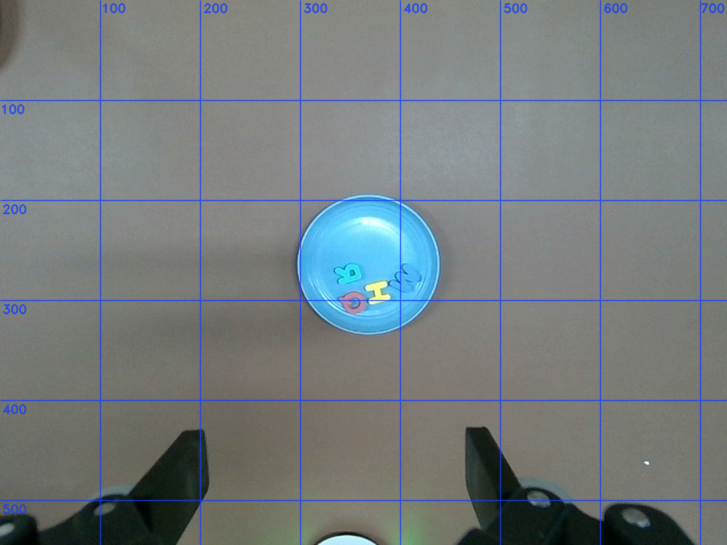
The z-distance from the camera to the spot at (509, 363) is 66.3 cm.
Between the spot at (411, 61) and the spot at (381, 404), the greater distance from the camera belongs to the spot at (381, 404).
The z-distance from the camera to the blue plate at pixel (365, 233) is 62.2 cm.
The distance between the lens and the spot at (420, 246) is 61.8 cm.
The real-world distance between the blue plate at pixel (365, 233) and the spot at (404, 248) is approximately 6.0 cm.
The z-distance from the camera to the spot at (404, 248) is 62.4 cm.
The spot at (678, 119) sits 59.7 cm from the camera.
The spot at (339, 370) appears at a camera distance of 66.8 cm.
